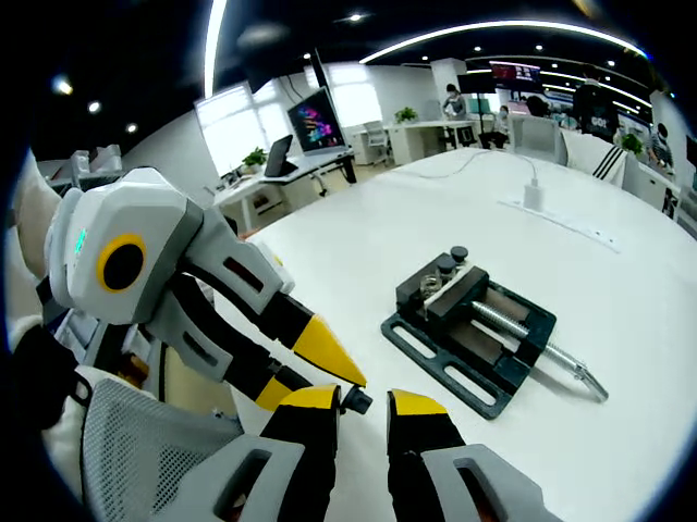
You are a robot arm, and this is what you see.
3D dist the rubber stopper near <356, 399> to the spot at <419, 414>: 50 mm
measured depth of the rubber stopper near <356, 399>: 115 mm
distant one of the spot at <333, 78>, the spot at <419, 195>: The spot at <333, 78>
farther from camera (the spot at <419, 414> vs the spot at <273, 98>): The spot at <273, 98>
camera range to the spot at <478, 124>: 3123 mm
the spot at <399, 345> camera distance: 221 mm
the spot at <399, 345> → the spot at <333, 78> length: 4814 mm
depth reading for the spot at <413, 228>: 403 mm
